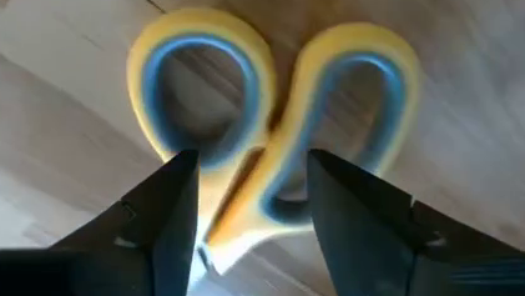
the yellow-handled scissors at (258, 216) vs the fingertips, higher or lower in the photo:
Lower.
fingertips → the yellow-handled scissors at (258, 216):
24 millimetres.
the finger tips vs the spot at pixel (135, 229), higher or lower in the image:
Higher.
